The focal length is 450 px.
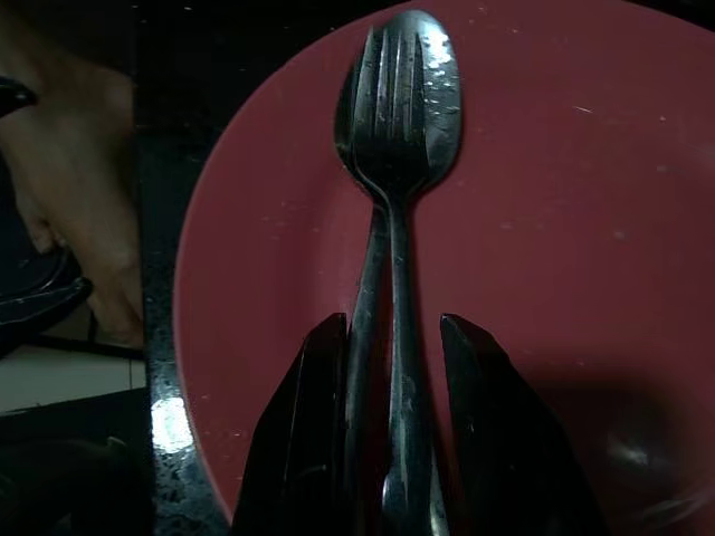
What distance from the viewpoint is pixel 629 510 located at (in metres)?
0.108

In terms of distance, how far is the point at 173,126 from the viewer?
0.514ft

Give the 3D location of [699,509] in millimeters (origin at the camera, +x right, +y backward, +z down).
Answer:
(82, -106, 60)

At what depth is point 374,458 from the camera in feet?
0.303

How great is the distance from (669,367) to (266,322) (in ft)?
0.358

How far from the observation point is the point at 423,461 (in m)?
0.091

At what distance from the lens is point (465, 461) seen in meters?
0.081

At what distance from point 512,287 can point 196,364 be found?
0.288 ft

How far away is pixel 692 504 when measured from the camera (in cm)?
10.8

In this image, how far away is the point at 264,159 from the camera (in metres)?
0.133

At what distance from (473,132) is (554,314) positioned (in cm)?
6.1

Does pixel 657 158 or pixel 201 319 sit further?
pixel 657 158

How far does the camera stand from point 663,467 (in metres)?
0.112

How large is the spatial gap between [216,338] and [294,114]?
0.070 meters

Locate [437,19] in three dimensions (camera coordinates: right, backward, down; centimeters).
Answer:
(2.6, -14.4, -7.5)

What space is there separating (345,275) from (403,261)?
0.062 ft

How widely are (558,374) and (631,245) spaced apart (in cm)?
4.8

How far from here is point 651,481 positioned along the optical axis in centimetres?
11.0

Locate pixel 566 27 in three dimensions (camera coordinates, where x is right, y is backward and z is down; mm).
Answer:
(70, -149, -76)

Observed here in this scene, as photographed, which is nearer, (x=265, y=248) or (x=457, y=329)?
(x=457, y=329)

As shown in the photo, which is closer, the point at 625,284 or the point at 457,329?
the point at 457,329
